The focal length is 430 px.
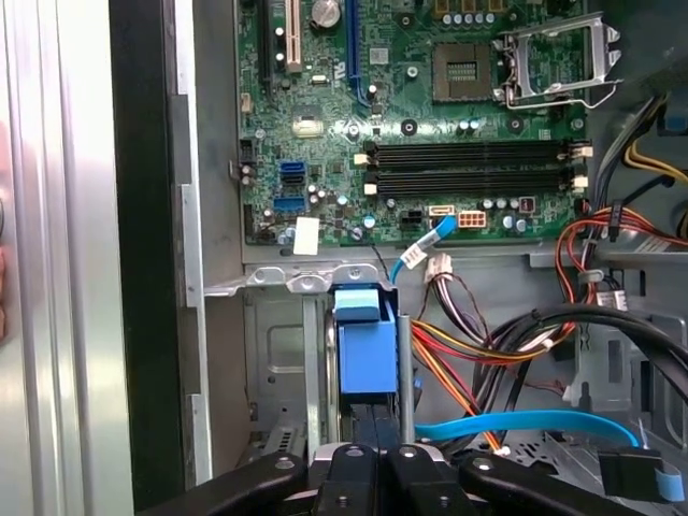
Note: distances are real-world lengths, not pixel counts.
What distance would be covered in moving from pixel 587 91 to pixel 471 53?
0.082 m

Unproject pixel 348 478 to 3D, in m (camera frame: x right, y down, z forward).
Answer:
(0.001, 0.050, 0.098)

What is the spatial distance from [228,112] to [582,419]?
26.7cm

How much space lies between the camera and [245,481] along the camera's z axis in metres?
0.097

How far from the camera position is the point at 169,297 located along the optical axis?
149mm

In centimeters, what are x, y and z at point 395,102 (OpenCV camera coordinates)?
(3.6, -11.4, 30.1)

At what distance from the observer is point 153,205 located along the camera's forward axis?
0.148 meters

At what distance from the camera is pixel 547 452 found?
0.296 meters

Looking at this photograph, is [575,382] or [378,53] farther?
[378,53]

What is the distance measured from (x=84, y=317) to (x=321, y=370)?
24.7cm

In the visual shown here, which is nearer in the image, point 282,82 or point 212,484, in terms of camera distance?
point 212,484

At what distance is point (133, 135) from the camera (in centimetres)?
14.7

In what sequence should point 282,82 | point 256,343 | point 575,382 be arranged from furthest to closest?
1. point 256,343
2. point 282,82
3. point 575,382

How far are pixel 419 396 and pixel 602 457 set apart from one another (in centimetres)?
17.8

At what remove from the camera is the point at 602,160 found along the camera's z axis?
30.6 centimetres

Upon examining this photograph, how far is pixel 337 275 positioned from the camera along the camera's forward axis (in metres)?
0.163

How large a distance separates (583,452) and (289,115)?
1.034 feet

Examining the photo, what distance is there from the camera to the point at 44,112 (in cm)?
32.0

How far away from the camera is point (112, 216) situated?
1.061 ft

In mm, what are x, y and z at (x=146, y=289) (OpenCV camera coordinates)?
(-69, 9, 149)

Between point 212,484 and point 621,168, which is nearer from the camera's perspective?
point 212,484

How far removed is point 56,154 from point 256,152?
0.159 metres

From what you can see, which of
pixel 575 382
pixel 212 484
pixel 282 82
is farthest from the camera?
pixel 282 82
